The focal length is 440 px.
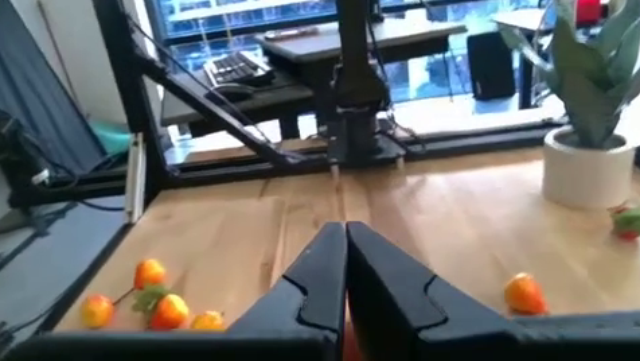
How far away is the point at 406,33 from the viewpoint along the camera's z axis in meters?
1.077

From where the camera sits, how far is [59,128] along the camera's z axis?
281.7 cm

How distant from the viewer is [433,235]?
0.525 meters

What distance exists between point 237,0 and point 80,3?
46.12 inches

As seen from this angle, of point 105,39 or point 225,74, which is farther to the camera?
point 225,74

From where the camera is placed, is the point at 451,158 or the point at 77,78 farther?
the point at 77,78

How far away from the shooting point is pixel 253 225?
0.599 m

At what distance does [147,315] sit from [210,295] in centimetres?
6.6

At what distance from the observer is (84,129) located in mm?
3107

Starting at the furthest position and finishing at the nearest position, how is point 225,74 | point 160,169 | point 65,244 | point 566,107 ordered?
point 65,244, point 225,74, point 160,169, point 566,107

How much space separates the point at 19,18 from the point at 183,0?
122.0cm

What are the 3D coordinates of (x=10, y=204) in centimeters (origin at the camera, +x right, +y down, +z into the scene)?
(-55.8, 4.3, 76.1)

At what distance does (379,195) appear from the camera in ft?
2.067

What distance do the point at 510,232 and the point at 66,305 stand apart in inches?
20.22

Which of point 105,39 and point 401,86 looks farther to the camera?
point 401,86

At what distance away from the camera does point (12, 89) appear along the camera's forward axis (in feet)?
8.040

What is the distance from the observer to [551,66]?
0.483m

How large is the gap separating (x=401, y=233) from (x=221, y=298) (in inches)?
8.85

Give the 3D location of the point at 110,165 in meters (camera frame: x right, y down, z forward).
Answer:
(-1.568, -0.116, 3.194)

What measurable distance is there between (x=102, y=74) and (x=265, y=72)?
106.12 inches

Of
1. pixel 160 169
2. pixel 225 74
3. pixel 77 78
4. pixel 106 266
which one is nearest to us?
pixel 106 266

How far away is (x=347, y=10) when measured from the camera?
58.5 cm

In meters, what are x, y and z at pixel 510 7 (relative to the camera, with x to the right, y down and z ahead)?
(1.518, -1.381, 3.425)
